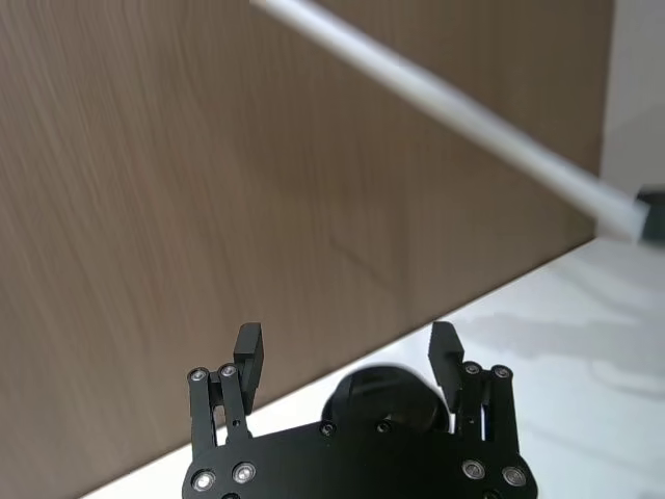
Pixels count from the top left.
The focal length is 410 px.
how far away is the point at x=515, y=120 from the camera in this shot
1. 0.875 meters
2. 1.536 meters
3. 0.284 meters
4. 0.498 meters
4. 0.498 meters
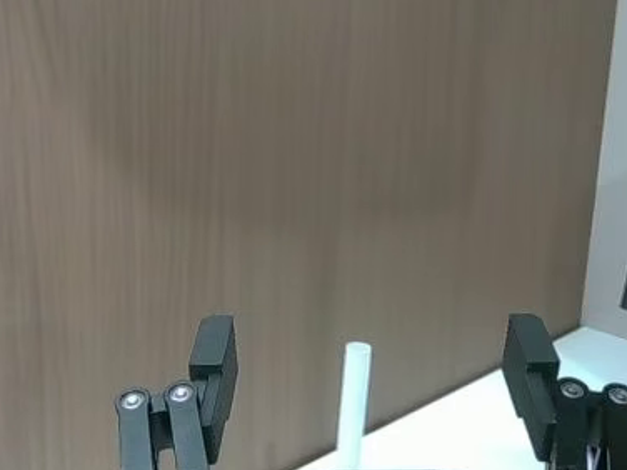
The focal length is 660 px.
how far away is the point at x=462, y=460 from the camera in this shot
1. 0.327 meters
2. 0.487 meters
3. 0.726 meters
2. 0.487 meters
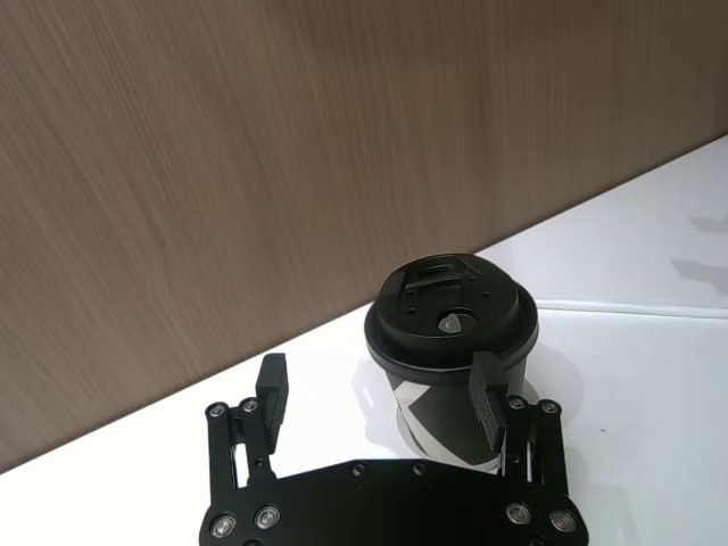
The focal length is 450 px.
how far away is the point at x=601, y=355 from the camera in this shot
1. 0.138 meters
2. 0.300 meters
2. 0.300 meters
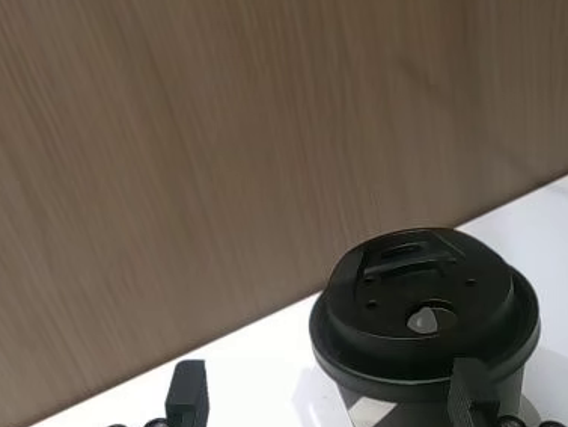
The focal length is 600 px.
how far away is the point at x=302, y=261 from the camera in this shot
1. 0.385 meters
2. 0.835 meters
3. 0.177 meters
1. 0.385 meters
